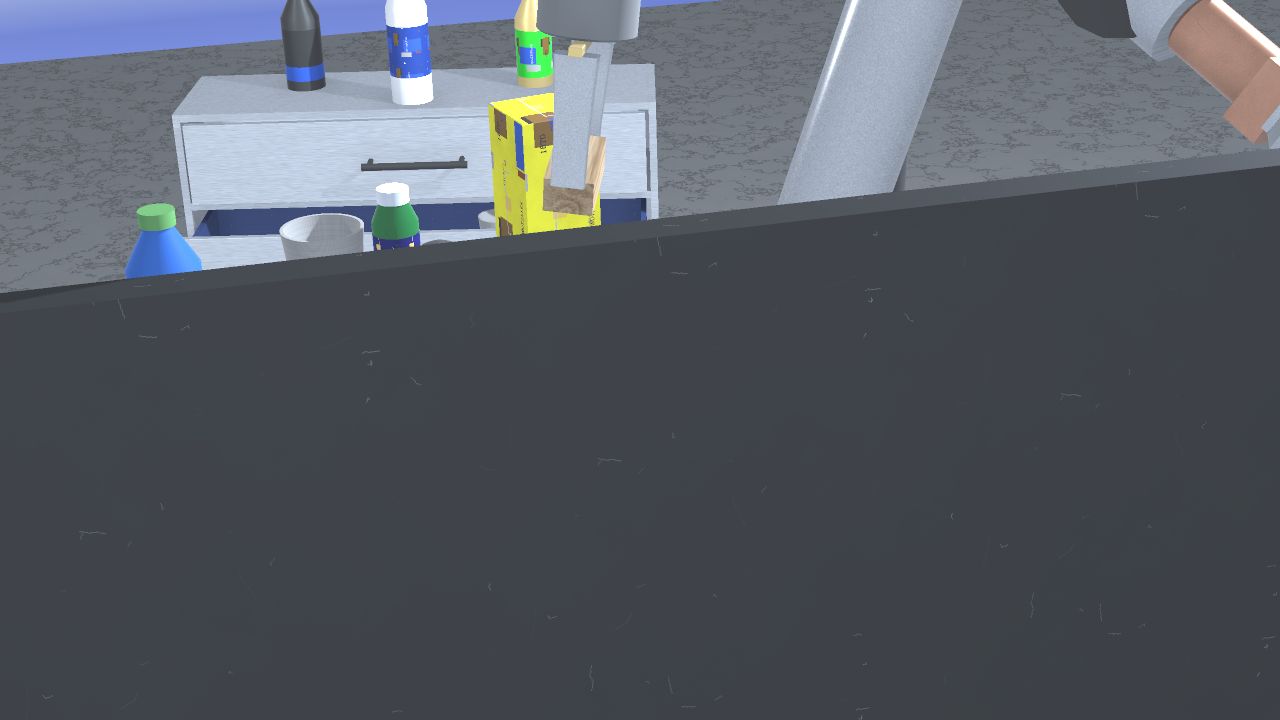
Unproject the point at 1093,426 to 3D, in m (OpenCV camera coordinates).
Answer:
(0.193, 0.028, 0.799)

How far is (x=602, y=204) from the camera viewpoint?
2.89m

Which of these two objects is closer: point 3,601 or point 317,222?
point 3,601

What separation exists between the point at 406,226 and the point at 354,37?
14.074ft

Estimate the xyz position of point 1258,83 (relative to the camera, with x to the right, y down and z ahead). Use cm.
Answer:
(38.7, -17.3, 117.9)

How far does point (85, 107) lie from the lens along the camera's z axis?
17.213 ft

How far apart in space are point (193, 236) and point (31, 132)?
2515 mm

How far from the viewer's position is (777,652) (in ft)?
2.64

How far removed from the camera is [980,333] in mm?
767

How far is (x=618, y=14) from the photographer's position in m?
1.15

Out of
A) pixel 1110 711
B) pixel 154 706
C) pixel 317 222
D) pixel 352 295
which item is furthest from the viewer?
pixel 317 222

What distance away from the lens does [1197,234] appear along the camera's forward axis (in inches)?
30.48

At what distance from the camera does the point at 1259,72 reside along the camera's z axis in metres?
1.18

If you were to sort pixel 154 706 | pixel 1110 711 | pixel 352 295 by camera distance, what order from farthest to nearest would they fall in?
pixel 1110 711
pixel 154 706
pixel 352 295

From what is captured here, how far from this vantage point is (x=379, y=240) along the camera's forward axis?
5.704 ft

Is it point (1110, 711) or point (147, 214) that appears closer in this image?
point (1110, 711)

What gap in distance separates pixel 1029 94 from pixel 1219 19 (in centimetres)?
398.7

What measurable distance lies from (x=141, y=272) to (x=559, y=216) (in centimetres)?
35.0

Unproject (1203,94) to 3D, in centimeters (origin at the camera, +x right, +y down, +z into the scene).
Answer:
(151.6, -71.4, 506.2)

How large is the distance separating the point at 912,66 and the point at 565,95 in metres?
0.21

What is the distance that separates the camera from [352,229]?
5.505 ft

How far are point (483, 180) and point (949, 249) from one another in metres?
2.06
